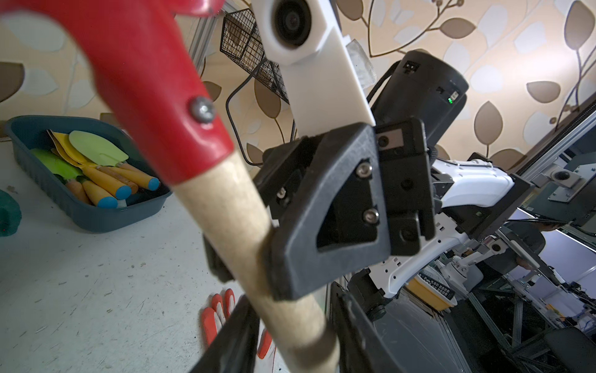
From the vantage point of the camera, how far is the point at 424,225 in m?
0.120

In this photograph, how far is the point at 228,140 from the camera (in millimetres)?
60

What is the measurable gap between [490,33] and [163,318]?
3.045 feet

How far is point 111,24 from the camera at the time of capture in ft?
0.135

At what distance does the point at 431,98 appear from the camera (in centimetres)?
16.1

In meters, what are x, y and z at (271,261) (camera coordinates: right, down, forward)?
(-0.008, 0.022, 0.066)

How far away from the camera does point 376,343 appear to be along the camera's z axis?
64mm

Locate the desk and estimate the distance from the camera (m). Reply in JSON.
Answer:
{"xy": [81, 307], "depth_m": 0.274}

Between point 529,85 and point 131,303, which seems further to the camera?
point 529,85

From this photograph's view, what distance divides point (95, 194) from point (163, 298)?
0.195 meters

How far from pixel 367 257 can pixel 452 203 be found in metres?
0.284

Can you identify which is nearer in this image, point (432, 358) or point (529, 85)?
point (529, 85)

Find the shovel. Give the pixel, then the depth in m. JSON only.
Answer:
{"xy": [154, 96], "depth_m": 0.047}

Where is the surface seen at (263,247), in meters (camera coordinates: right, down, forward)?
(-0.011, 0.018, 0.065)

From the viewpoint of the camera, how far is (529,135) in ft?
1.949

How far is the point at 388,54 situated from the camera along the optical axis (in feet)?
1.961

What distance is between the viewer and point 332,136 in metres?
0.108

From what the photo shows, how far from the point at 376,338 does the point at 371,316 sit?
43.3cm

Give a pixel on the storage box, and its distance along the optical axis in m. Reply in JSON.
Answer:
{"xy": [96, 219], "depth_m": 0.330}
